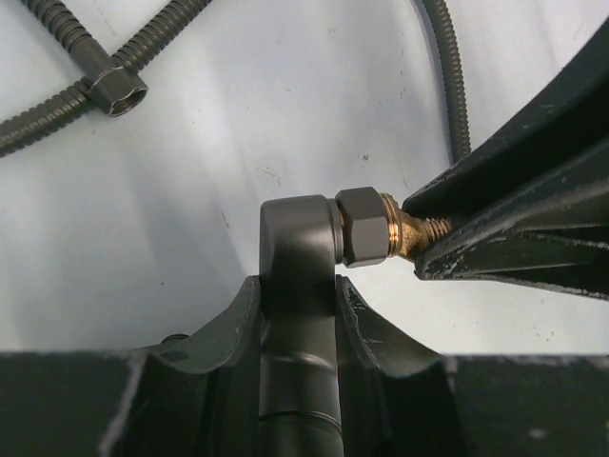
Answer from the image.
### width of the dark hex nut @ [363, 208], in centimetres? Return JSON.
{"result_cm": 1.6}

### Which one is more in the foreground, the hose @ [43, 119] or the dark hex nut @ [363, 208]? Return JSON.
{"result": "dark hex nut"}

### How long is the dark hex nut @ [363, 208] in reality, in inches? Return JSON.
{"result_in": 1.1}

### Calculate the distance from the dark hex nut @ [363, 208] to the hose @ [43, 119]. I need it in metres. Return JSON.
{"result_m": 0.153}

